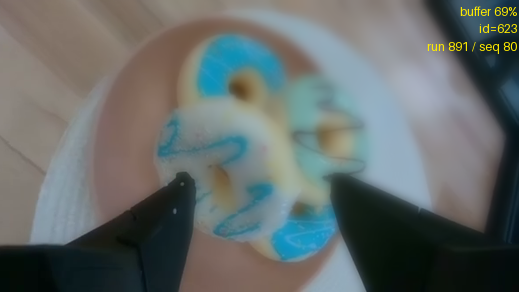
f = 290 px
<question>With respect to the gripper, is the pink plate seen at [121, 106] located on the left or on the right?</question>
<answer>left</answer>
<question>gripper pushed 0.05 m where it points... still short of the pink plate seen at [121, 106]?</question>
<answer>yes</answer>
